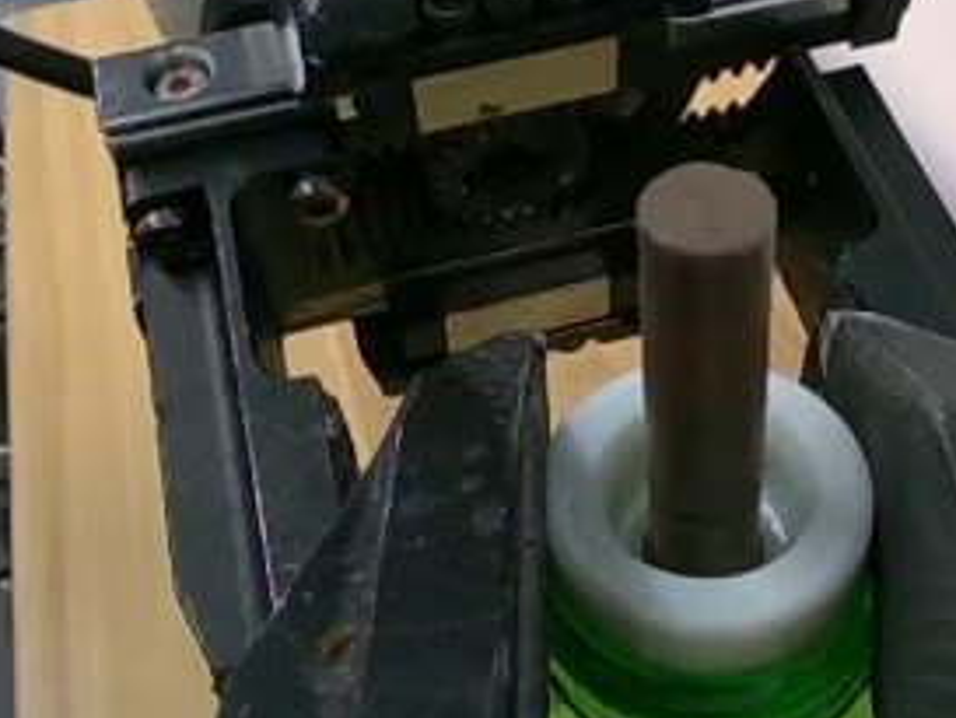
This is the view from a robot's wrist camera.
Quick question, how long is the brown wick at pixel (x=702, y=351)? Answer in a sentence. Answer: Measured along its longest side, the brown wick at pixel (x=702, y=351) is about 2.5 cm.
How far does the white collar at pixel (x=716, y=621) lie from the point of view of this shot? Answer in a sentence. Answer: From where the picture was taken, the white collar at pixel (x=716, y=621) is about 7.9 cm away.
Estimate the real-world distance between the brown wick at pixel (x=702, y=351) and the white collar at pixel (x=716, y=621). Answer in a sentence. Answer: The Euclidean distance from the brown wick at pixel (x=702, y=351) to the white collar at pixel (x=716, y=621) measures 1.6 cm.
